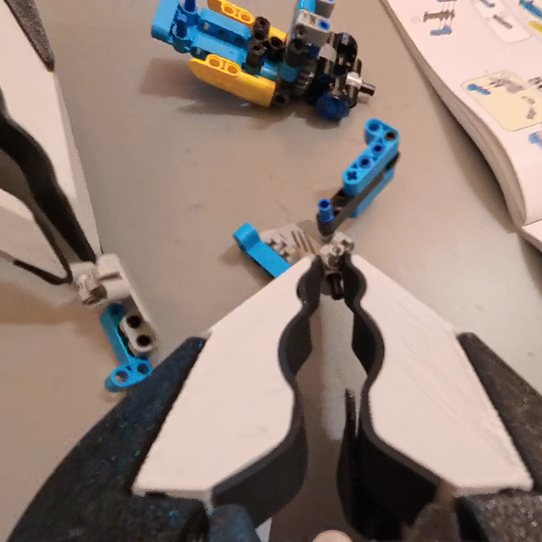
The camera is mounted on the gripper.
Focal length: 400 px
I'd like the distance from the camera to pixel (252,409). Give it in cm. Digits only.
7.6

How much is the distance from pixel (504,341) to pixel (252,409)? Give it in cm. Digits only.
13.3

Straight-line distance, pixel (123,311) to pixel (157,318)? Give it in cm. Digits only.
1.3

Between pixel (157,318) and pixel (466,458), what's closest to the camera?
pixel (466,458)

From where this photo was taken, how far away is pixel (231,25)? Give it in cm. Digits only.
20.5

